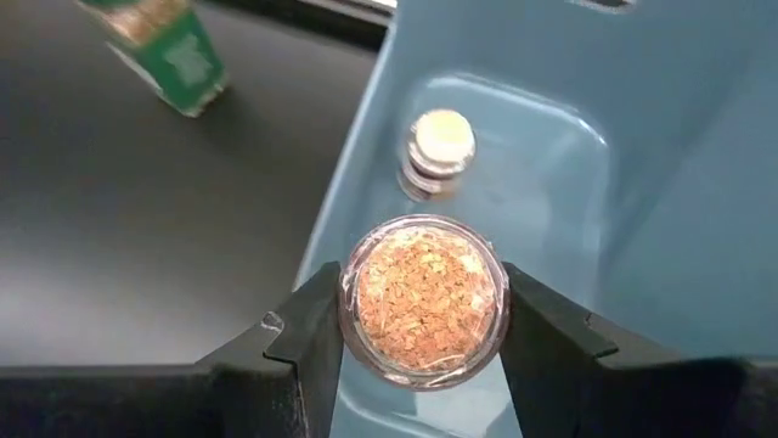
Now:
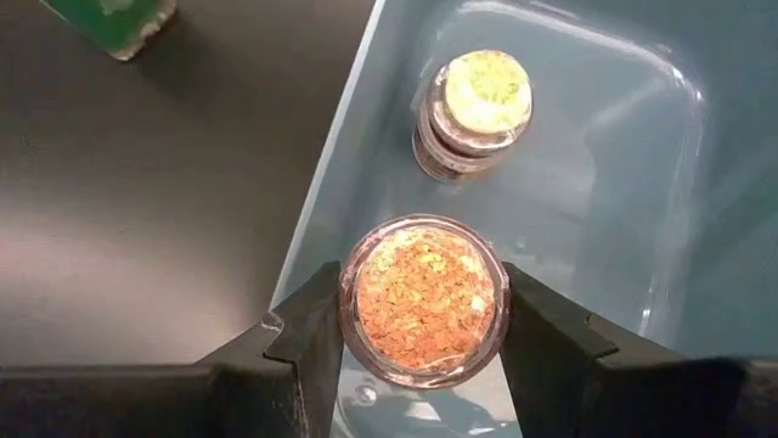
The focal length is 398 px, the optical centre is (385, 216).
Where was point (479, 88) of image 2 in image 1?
[440, 134]
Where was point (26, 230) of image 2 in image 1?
[106, 242]
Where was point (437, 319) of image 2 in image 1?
moved
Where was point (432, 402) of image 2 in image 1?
hidden
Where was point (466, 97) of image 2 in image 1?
[431, 140]
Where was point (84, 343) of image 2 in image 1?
[145, 328]
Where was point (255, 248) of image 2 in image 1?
[280, 255]
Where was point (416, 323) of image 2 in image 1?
moved
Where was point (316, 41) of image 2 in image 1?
[327, 107]
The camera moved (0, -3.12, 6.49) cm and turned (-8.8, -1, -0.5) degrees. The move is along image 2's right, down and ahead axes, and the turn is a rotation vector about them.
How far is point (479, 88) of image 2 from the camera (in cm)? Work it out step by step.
In image 1: (440, 134)
Lens distortion: small
Without the rotation = (440, 134) rotated by (8.8, 1, 0.5) degrees = (451, 68)
Parallax in x = 451 - 479 = -28 px
Pixels from centre = 451 - 385 = 66 px
Depth = (focal length * move right - pixels from centre * move ahead) / parallax = (398 * 0 - 66 * 6.49) / (-28) = (0 - 428.34) / (-28) = -428.34 / (-28) = 15.3 cm
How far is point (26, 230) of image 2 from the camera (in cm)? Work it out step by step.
In image 1: (106, 242)
Lens distortion: small
Without the rotation = (106, 242) rotated by (8.8, 1, 0.5) degrees = (116, 178)
Parallax in x = 116 - 26 = 90 px
Pixels from centre = 116 - 385 = -269 px
Depth = (focal length * move right - pixels from centre * move ahead) / parallax = (398 * 0 - (-269) * 6.49) / 90 = (0 - (-1745.81)) / 90 = 1745.81 / 90 = 19.4 cm
